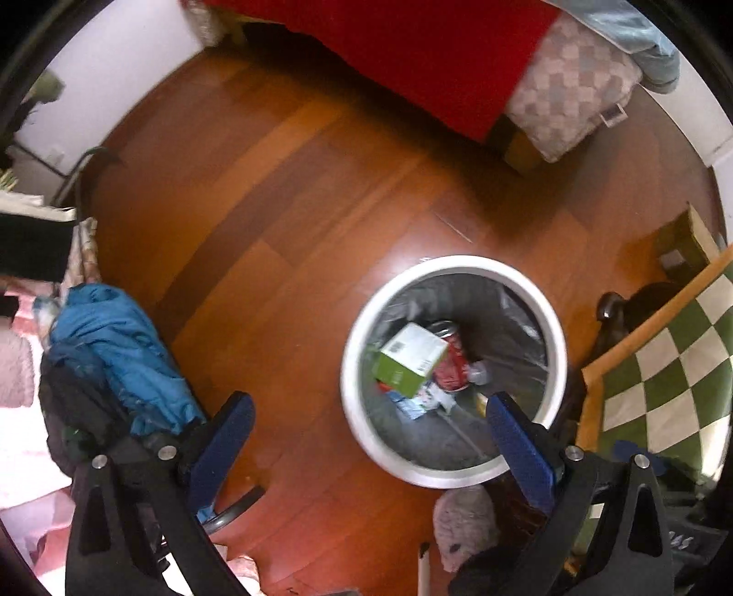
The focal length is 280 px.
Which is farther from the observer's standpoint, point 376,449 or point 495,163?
point 495,163

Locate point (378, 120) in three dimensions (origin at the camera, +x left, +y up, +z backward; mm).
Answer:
(-24, 512, -630)

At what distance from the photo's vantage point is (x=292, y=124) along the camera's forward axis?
25.18 inches

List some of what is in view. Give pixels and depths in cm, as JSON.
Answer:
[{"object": "green box", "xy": [410, 360], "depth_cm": 38.4}, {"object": "bin", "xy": [451, 475], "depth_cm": 25.8}]

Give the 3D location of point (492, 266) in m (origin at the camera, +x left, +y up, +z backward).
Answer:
(-0.132, 0.048, -0.278)

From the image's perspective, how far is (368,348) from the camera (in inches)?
11.90

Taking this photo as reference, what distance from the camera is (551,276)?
0.556m

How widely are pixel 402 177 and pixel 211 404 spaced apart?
678 mm

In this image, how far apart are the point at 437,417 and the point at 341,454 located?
0.730 feet

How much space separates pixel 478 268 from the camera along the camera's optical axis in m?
0.279

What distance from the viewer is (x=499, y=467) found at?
0.253m

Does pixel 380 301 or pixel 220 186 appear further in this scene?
pixel 220 186

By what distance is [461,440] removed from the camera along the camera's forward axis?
33.4 cm

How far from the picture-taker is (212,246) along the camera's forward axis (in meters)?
0.591

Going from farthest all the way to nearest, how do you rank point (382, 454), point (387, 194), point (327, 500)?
point (387, 194)
point (327, 500)
point (382, 454)

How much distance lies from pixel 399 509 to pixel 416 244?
22.55 inches

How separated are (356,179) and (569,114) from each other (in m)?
0.484

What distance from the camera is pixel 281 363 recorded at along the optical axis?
0.546 m
